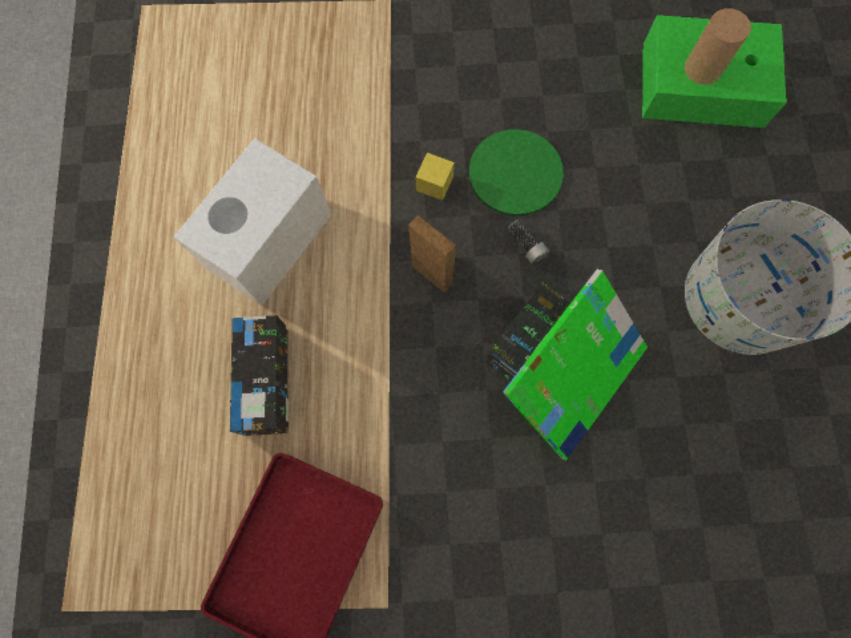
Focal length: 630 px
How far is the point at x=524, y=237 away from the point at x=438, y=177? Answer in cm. 9
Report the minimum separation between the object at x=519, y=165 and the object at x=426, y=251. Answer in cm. 8
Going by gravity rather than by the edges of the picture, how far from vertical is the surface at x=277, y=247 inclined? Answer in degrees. 0
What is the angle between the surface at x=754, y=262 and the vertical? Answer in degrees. 90
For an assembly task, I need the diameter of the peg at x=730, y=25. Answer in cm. 3
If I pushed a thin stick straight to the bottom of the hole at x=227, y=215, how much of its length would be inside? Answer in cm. 2
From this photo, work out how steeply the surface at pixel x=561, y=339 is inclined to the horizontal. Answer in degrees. 46
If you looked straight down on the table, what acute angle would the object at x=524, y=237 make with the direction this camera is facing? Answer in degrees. 33
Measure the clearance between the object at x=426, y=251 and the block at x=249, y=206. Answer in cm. 9
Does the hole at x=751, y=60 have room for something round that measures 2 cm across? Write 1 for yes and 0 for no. 0
